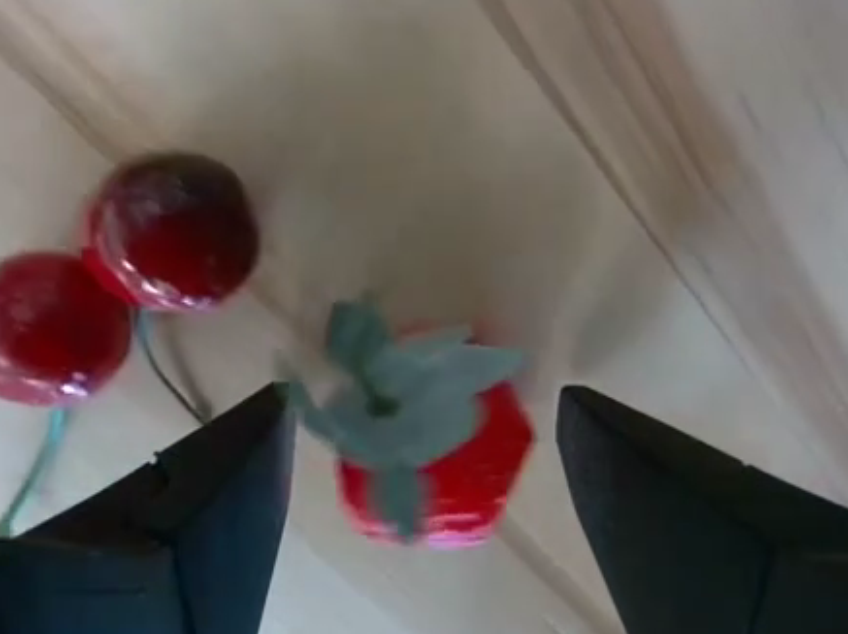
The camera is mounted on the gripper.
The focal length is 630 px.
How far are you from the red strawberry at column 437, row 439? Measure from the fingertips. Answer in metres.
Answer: About 0.006 metres from the red strawberry at column 437, row 439.
